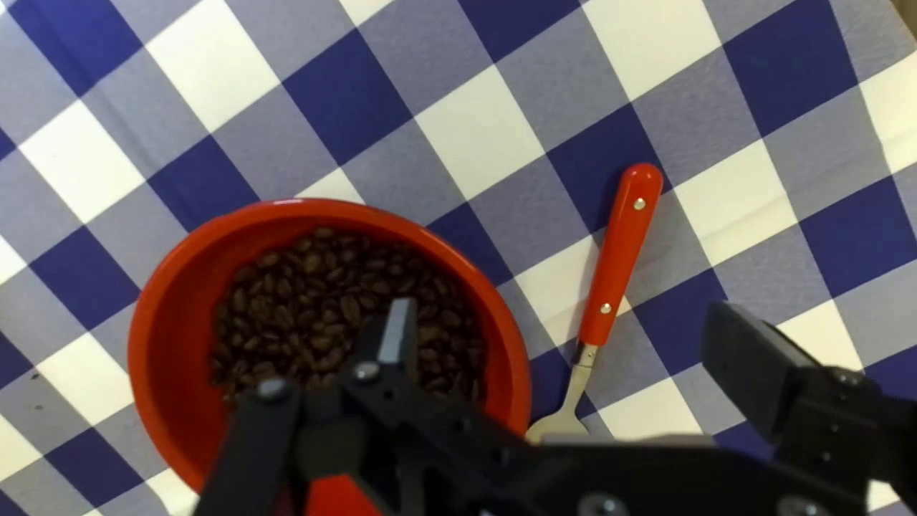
> I need the length of the red handle. Measure in mm. Reply in plain English.
That's around 89 mm.
> Estimate the red handle's real width, not how big it looks in the image. Measure in mm. Reply in plain English.
I'd say 16 mm.
> Find the distance between the red handle seen at 641,181 and the red bowl seen at 180,407. Measure in mm. Reply in plain English.
Roughly 229 mm.
